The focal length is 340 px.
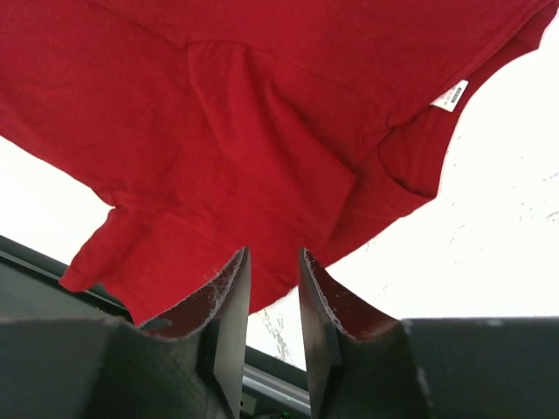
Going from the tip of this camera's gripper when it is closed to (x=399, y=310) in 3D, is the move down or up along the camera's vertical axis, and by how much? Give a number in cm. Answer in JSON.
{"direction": "down", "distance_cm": 7.6}

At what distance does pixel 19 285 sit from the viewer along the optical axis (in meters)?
0.42

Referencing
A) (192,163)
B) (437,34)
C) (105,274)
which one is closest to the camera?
(437,34)

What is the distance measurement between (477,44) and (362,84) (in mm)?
93

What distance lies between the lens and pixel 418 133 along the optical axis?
0.29 m

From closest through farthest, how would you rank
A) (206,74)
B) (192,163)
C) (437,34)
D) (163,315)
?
1. (163,315)
2. (437,34)
3. (206,74)
4. (192,163)

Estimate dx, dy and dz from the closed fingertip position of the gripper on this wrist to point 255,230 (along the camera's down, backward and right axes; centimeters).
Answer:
(0.0, -19.2, -2.0)

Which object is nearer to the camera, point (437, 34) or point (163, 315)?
point (163, 315)

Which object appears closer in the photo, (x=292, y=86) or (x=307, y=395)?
(x=292, y=86)

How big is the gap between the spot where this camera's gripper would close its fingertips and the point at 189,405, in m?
0.09

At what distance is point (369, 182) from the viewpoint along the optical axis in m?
0.31

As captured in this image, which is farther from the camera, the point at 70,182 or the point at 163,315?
the point at 70,182

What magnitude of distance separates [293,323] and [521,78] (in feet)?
0.98

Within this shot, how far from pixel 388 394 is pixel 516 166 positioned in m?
0.32

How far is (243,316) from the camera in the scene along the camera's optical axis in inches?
4.60

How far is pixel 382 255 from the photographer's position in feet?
1.06

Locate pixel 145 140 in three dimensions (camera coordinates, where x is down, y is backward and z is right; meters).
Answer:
(-0.070, -0.345, -0.134)

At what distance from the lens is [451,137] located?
0.29 metres

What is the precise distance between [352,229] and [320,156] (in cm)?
7.3

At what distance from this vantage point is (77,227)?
389mm

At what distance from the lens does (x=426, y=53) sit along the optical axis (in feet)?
0.91

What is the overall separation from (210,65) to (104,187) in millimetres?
174

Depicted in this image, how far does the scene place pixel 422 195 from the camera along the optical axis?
11.81 inches

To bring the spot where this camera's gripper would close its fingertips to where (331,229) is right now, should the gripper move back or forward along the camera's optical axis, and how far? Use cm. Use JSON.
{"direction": "forward", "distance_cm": 17.0}

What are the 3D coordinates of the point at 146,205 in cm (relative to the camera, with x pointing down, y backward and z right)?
(-0.5, -35.6, -13.8)

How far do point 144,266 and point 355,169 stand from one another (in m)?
0.25

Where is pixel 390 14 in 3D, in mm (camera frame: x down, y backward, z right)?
(-161, -278, 93)
